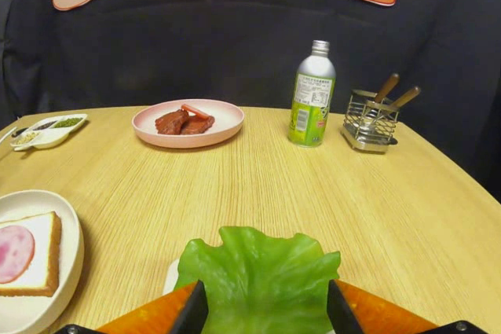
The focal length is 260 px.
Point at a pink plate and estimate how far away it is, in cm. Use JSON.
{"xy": [188, 141], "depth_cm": 37.0}
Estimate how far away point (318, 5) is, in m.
0.50
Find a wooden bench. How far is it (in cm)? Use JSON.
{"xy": [309, 203], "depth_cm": 29.4}
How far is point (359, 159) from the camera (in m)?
0.41
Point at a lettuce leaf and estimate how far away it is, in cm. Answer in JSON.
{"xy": [257, 306], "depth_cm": 15.1}
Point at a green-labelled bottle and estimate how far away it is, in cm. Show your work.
Position in the image: (312, 95)
Opposite edges: (294, 90), (332, 95)
Size in pixels = sqrt((332 - 294)^2 + (95 - 90)^2) = 38 px
True size: about 5.9 cm
Distance from the camera = focal length * true size / size in pixels = 260 * 5.9 / 38 = 40.4 cm
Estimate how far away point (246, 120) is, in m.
0.54
